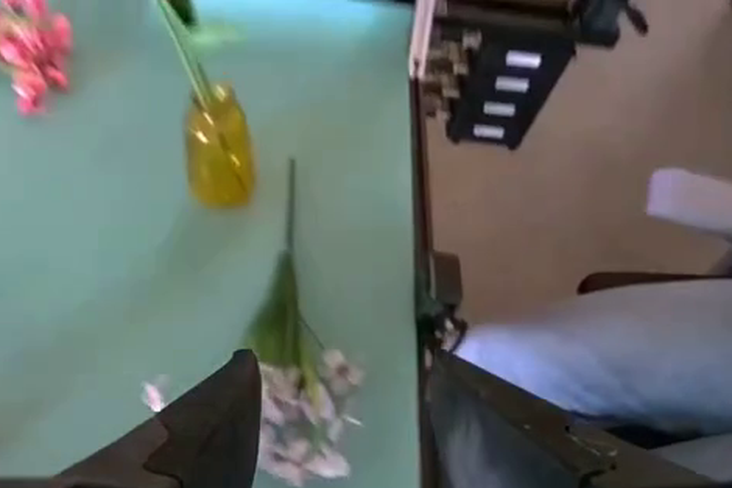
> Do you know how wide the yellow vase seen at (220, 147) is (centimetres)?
5.4
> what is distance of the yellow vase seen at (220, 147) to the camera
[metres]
0.430
